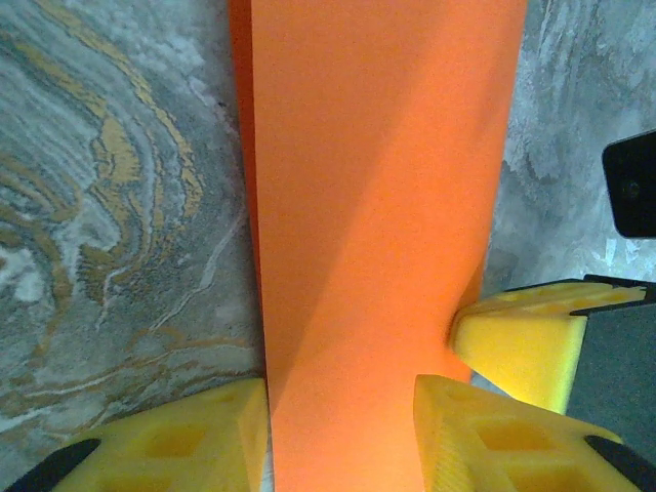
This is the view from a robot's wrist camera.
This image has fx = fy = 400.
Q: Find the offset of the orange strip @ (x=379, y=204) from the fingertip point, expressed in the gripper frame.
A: 0.4 in right, 1.4 in up, 1.2 in forward
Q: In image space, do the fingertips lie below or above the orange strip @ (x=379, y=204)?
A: below
